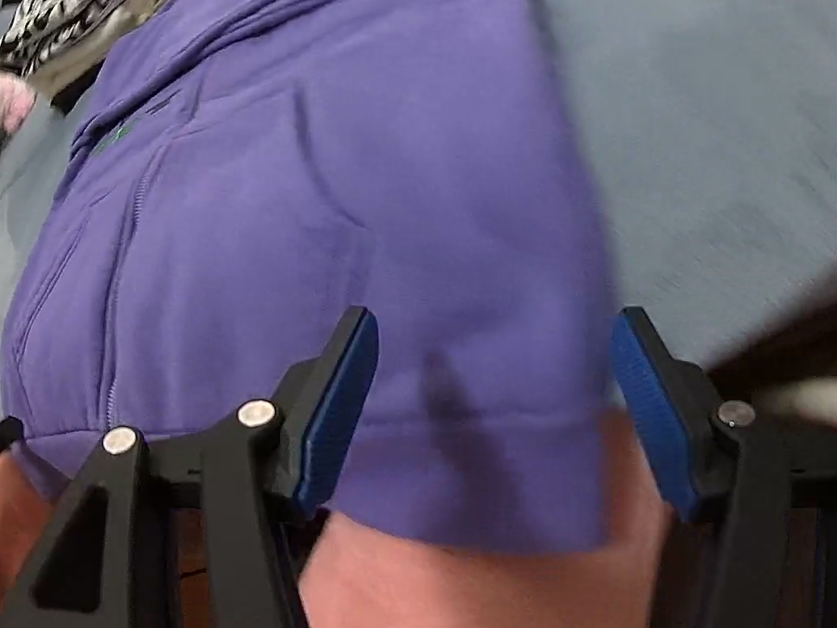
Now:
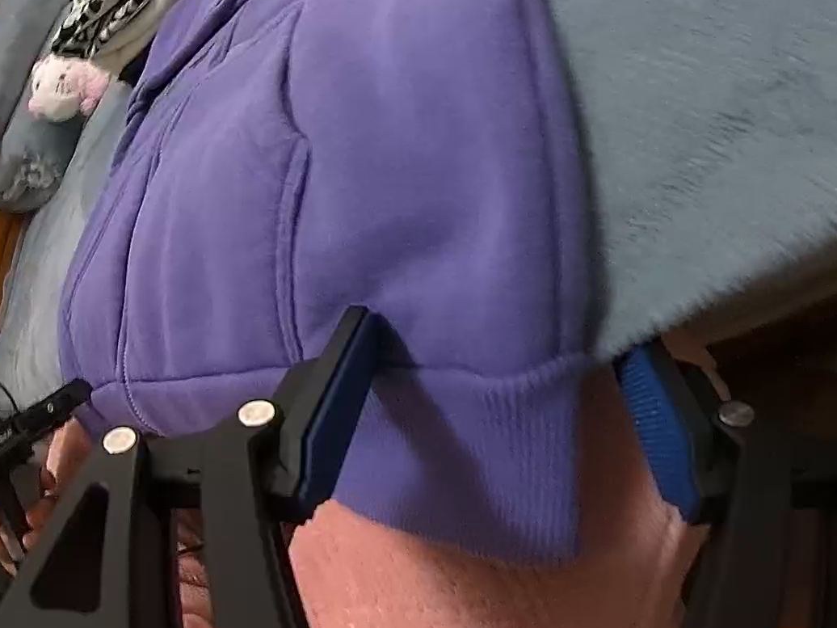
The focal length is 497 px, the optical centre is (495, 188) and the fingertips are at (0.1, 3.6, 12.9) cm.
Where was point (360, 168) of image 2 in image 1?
[410, 246]
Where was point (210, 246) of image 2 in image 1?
[236, 315]
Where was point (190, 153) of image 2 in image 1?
[190, 212]
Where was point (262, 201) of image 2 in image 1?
[307, 276]
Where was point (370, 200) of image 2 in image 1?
[422, 273]
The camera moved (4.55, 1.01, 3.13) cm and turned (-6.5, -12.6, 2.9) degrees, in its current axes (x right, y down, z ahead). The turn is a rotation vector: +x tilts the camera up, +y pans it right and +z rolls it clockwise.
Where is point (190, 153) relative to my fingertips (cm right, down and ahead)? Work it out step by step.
Same point in image 1: (190, 212)
Lens distortion: large, but it mostly cancels out here
With the camera's turn undone = (190, 212) rotated by (6.5, 12.6, -2.9) degrees = (325, 167)
Parallax in x = 325 - 190 = 135 px
Pixels from centre = 325 - 495 = -170 px
Depth = (focal length × move right - pixels from centre × move ahead) / parallax = (497 × 4.55 - (-170) × 3.13) / 135 = (2261.35 - (-532.1)) / 135 = 2793.45 / 135 = 20.7 cm
Right of the camera ≈ -14.7 cm
Down from the camera ≈ -1.6 cm
From the fingertips = (right, down, depth) - fingertips = (-14.7, -1.6, 20.7) - (0.1, 3.6, 12.9) = (-14.8, -5.2, 7.8) cm
Would the fingertips close on that exact spot? no
